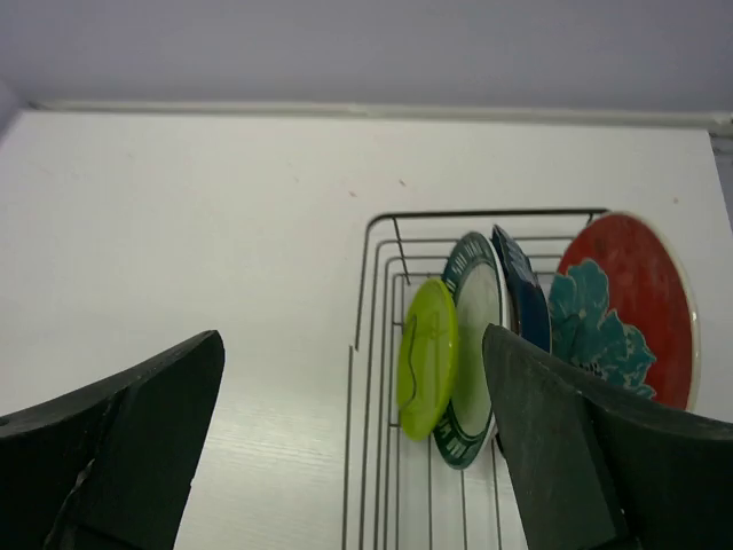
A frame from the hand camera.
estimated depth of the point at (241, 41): 63.3 cm
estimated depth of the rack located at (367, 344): 51.5 cm
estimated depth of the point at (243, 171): 66.5 cm
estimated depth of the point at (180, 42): 65.0 cm
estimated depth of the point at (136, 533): 9.4 cm
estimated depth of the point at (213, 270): 58.6 cm
